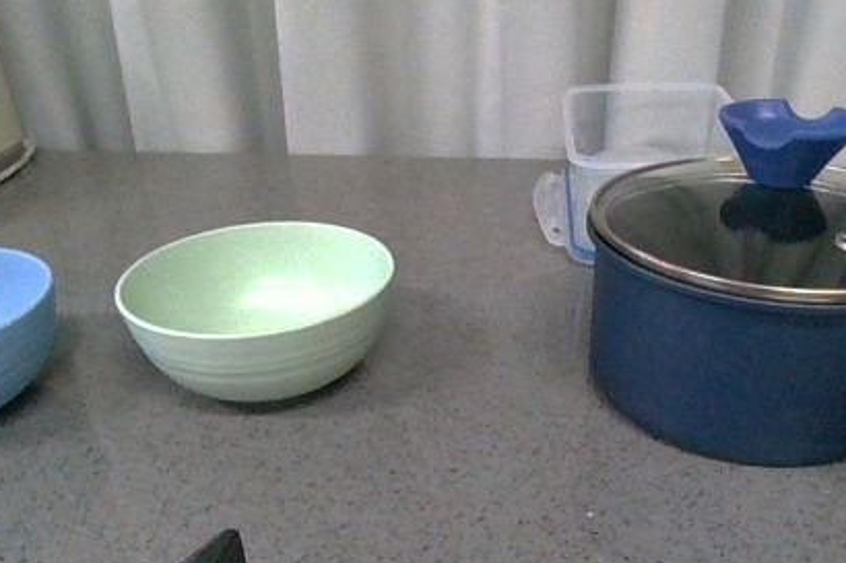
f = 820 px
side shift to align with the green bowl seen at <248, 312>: Left by 15.2 cm
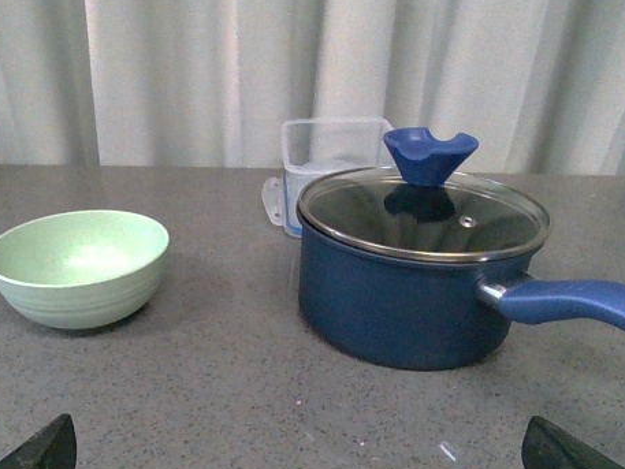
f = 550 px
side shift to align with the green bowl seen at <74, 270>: Left by 15.4 cm
